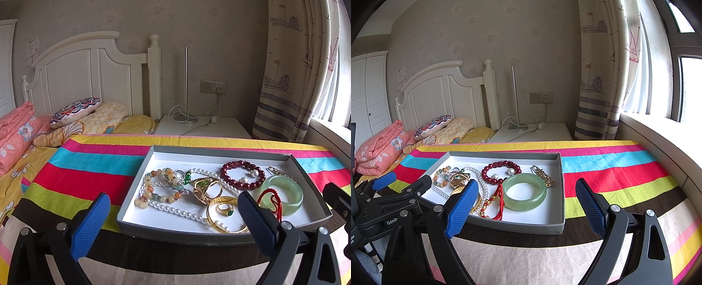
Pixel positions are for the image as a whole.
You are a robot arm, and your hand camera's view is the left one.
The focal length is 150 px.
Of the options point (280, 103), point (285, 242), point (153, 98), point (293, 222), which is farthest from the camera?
point (153, 98)

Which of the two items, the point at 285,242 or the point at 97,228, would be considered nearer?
the point at 285,242

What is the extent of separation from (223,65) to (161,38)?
0.440 meters

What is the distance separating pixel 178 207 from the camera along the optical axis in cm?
19.1

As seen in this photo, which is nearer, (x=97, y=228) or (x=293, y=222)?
(x=97, y=228)

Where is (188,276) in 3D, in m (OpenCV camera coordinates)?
(0.014, 0.132, 0.110)

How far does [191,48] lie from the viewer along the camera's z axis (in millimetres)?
865

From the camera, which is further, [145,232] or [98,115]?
[98,115]

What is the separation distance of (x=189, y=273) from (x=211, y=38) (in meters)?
1.093

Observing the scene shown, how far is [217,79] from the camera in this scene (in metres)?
0.943

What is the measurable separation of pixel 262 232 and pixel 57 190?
294 mm

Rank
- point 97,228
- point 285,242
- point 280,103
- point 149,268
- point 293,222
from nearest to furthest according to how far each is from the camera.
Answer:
point 285,242 < point 97,228 < point 149,268 < point 293,222 < point 280,103

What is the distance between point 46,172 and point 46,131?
0.808 meters

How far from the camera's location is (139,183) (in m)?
0.210

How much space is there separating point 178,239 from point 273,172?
22.3cm

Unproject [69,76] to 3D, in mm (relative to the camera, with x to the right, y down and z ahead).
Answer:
(-848, -545, 946)

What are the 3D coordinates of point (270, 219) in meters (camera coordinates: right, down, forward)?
(0.054, 0.043, 0.067)

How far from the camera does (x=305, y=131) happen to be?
46.4 centimetres

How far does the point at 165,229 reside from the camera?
135mm

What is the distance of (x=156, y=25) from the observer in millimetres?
805

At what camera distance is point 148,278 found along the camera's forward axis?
0.350 ft

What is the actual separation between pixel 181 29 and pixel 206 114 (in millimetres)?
616

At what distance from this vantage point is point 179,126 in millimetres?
860
